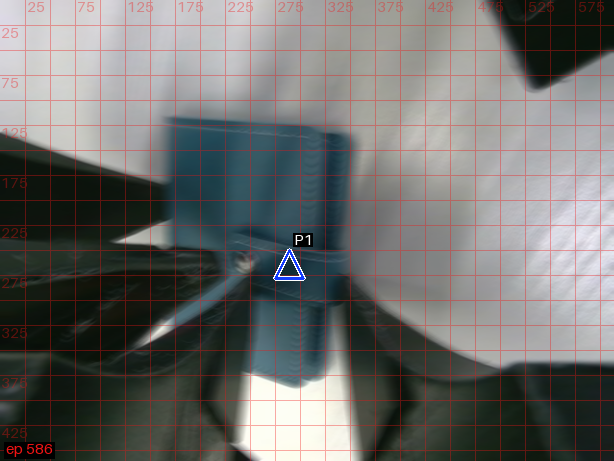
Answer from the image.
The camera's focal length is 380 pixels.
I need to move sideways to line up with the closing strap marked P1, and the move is 3 millimetres left.
